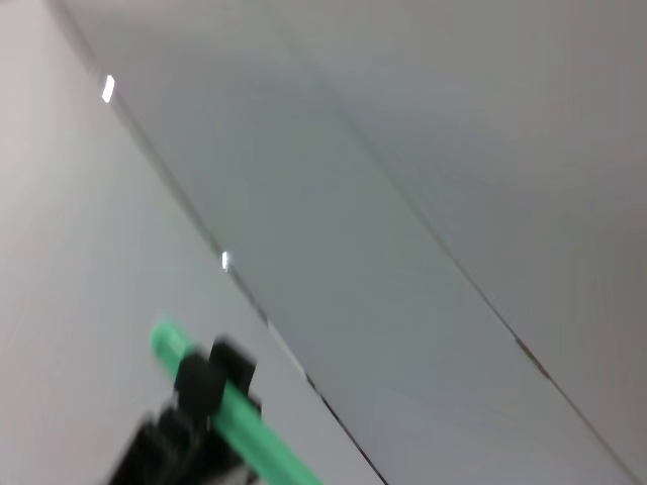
Can you tell how far the surface at (538, 191) is from the camera?

51.5 centimeters.

The surface at (439, 251) — depth?

62.7 centimeters.

depth of the surface at (525, 329)

59.1 centimeters.

Estimate how far from the lens the surface at (278, 196) is.

79.2 centimeters.

Say the depth of the surface at (607, 434).

57.8 centimeters.

Checking: how far is the surface at (234, 63) from my camera right now?

74.3 centimeters.

How far does the camera sit from the surface at (61, 340)?

84.0 centimeters.

